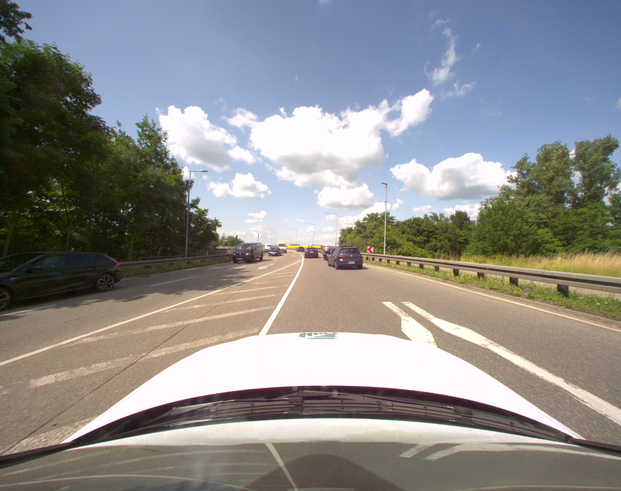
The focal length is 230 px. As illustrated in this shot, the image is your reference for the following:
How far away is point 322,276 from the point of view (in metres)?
11.6

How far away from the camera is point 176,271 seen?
597 inches

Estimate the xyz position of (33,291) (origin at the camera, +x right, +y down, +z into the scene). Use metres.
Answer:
(-7.81, 1.29, 6.46)

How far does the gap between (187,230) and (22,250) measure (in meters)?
13.0

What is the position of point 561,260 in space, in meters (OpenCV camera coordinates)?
(13.95, 0.91, 13.13)

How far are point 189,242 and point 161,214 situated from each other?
3.83 meters

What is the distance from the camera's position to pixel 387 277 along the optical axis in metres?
10.9

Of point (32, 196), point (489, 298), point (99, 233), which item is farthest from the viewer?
point (99, 233)

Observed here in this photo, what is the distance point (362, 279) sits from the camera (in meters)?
10.3

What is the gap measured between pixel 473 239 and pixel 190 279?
48.3 m

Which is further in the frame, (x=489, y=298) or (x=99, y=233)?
(x=99, y=233)

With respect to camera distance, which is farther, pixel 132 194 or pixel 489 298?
pixel 132 194

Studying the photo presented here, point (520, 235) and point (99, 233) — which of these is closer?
point (99, 233)

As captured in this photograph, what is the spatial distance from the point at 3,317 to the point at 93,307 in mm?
1500

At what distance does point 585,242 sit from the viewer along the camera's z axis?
32.6 meters

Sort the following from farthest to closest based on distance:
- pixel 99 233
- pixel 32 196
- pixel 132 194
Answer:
1. pixel 99 233
2. pixel 132 194
3. pixel 32 196

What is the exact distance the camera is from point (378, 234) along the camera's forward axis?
36394 millimetres

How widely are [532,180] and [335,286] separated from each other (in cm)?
6654

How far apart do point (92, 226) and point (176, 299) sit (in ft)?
57.6

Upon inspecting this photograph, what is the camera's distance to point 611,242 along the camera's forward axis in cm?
3028

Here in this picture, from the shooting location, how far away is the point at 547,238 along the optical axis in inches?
1539

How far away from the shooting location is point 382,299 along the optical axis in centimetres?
652

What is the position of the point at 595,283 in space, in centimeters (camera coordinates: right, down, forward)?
(603, 84, 500)
